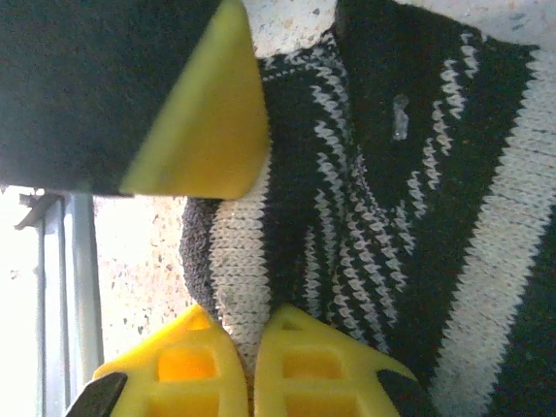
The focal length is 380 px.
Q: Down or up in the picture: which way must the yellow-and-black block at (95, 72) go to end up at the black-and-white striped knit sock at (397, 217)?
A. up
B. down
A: B
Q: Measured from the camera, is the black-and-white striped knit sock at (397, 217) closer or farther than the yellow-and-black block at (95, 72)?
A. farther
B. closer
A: A
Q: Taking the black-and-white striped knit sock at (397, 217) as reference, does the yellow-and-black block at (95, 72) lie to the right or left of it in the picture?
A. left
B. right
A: A
